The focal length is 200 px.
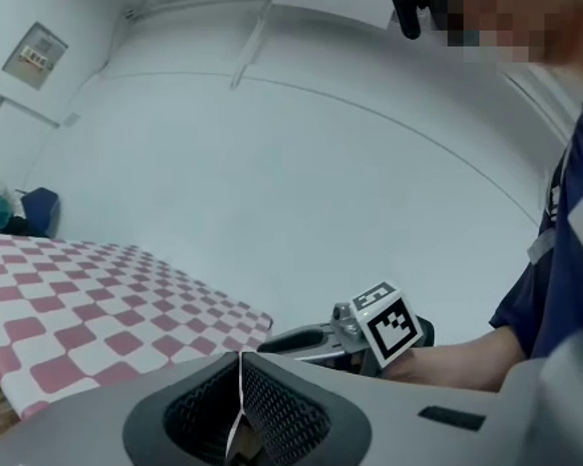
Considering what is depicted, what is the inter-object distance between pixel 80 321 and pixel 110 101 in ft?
6.77

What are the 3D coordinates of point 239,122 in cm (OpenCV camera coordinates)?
(-29.4, -69.9, 115.4)

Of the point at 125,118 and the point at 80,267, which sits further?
the point at 125,118

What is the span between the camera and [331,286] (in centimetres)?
106.4

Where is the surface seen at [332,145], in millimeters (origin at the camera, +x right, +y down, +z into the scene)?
(249, -502, 1147)

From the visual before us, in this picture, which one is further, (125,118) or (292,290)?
(125,118)

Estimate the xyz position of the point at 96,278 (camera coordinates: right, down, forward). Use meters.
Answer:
(-0.661, 0.148, 0.469)

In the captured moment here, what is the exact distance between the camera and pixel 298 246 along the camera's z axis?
42.45 inches

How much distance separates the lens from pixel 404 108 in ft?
3.94

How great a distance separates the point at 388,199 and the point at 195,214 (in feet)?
3.61

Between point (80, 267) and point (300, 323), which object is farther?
point (300, 323)

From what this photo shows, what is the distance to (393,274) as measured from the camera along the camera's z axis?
1.08m

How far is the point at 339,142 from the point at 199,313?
1.15 meters

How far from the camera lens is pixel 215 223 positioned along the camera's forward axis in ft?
3.54

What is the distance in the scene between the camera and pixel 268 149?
1135 millimetres

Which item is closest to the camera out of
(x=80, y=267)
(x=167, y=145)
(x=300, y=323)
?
(x=80, y=267)

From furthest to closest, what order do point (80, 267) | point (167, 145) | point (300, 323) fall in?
point (167, 145) → point (300, 323) → point (80, 267)

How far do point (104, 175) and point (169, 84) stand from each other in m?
0.91

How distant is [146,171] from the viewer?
1.11m

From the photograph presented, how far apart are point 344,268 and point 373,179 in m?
0.52

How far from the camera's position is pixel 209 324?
2.031ft

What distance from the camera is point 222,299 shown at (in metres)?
0.94

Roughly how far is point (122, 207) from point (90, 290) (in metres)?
0.96
